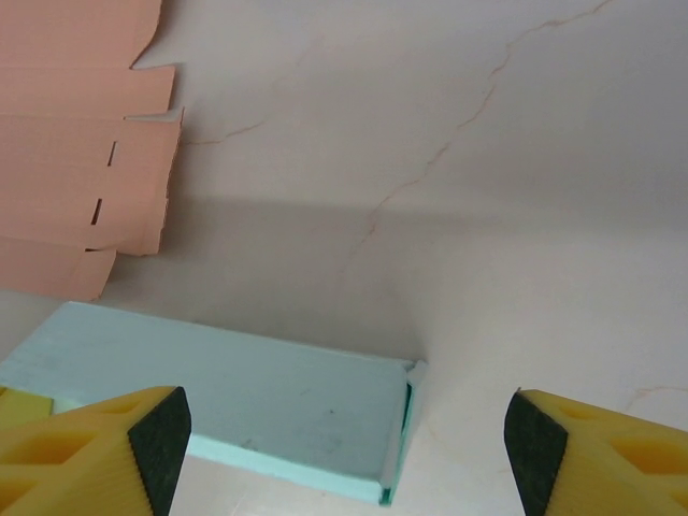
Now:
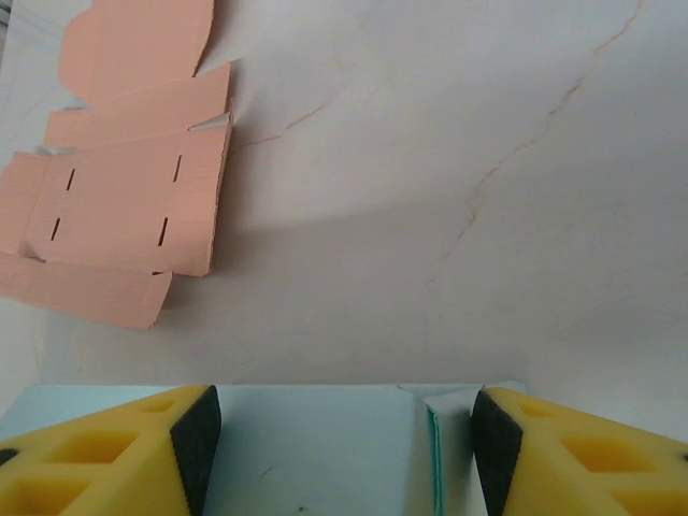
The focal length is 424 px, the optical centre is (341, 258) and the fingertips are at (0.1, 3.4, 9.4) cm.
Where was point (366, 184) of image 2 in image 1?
[292, 192]
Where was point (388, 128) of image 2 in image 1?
[312, 152]
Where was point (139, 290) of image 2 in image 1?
[71, 265]
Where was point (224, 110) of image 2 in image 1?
[167, 108]
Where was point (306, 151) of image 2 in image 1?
[243, 158]
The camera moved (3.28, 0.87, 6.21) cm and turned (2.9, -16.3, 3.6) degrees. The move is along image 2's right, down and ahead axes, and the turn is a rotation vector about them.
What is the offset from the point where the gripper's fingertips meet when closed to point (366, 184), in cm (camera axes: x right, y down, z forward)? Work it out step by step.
Same point in image 1: (292, 192)
Lens distortion: small
Corrected for the turn = (292, 192) rotated by (-2.9, 16.3, -3.6) degrees = (410, 213)
Disparity in x = 410 − 366 = 44 px
Pixels from centre = 410 − 341 = 69 px
Depth = (focal length × move right − pixels from centre × move ahead) ÷ disparity = (424 × 3.28 − 69 × 6.21) ÷ 44 = (1390.72 − 428.49) ÷ 44 = 962.23 ÷ 44 = 21.9 cm
Right of the camera = (x − centre x) × depth ÷ focal length = (366 − 341) × 21.9 ÷ 424 = 1.3 cm
Down from the camera = (y − centre y) × depth ÷ focal length = (184 − 258) × 21.9 ÷ 424 = -3.8 cm
From the fingertips = (right, down, depth) − fingertips = (1.3, -3.8, 21.9) − (0.1, 3.4, 9.4) = (1.2, -7.2, 12.5) cm
Would the fingertips close on that exact spot? no
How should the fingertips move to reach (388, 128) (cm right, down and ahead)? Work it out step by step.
Same point in image 1: (312, 152)
Lens distortion: small
Corrected for the turn = (312, 152) rotated by (-2.9, 16.3, -3.6) degrees = (428, 171)
Disparity in y = 171 − 128 = 43 px
Pixels from centre = 171 − 258 = -87 px
Depth = (focal length × move down − pixels from centre × move ahead) ÷ disparity = (424 × 0.87 − (-87) × 6.21) ÷ 43 = (368.88 − (-540.27)) ÷ 43 = 909.15 ÷ 43 = 21.1 cm
Right of the camera = (x − centre x) × depth ÷ focal length = (388 − 341) × 21.1 ÷ 424 = 2.3 cm
Down from the camera = (y − centre y) × depth ÷ focal length = (128 − 258) × 21.1 ÷ 424 = -6.5 cm
From the fingertips = (right, down, depth) − fingertips = (2.3, -6.5, 21.1) − (0.1, 3.4, 9.4) = (2.2, -9.9, 11.7) cm
Would the fingertips close on that exact spot? no
